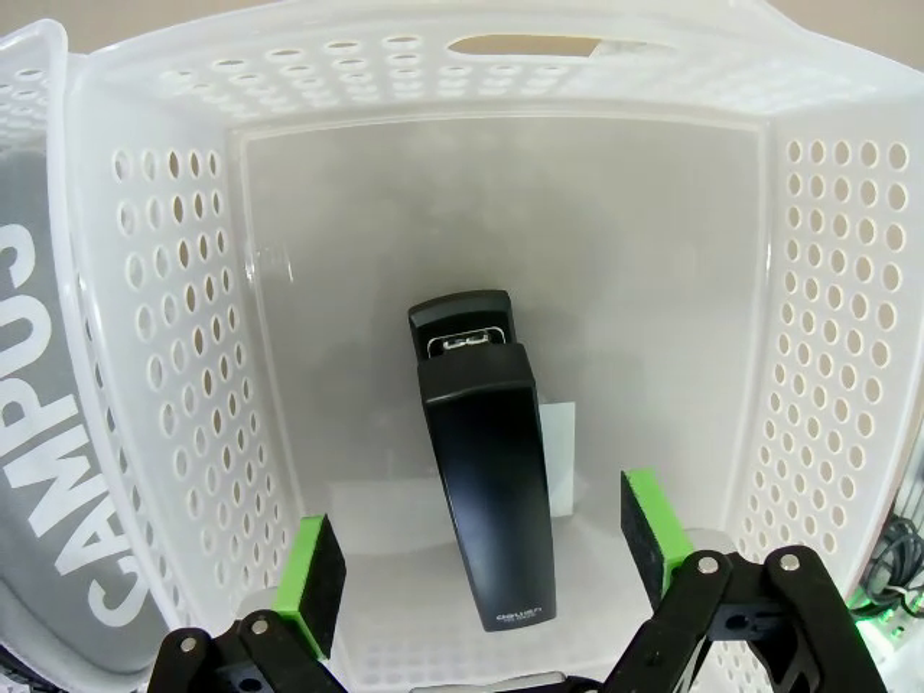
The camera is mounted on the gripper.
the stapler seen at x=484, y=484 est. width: 2.9 centimetres
